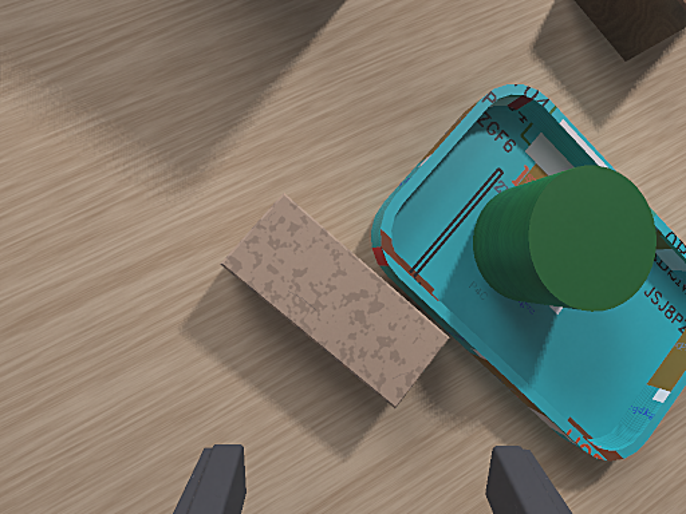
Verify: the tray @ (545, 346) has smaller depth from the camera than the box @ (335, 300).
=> No.
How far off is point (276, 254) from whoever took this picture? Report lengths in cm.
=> Roughly 14.0 centimeters.
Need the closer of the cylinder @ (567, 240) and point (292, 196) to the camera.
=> The cylinder @ (567, 240), it seems.
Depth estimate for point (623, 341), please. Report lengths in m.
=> I'd estimate 0.186 meters.
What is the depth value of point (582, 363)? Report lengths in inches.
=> Estimated at 7.1 inches.
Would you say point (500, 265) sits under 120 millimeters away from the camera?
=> No.
